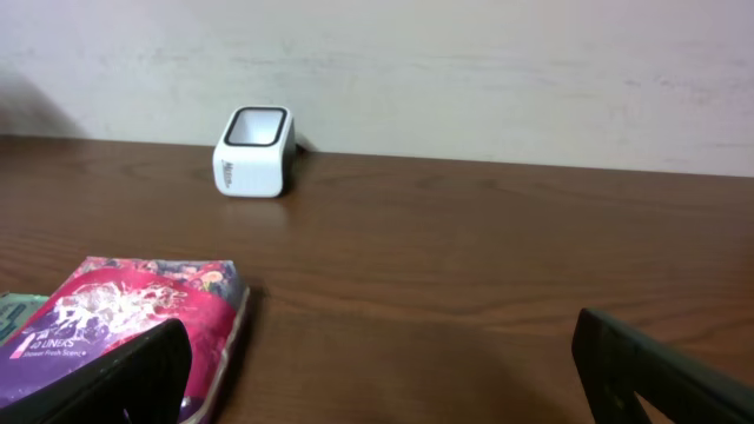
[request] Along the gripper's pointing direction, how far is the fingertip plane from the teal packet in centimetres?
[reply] 15.2 cm
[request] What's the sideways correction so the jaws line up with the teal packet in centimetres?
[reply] Left: 26.3 cm
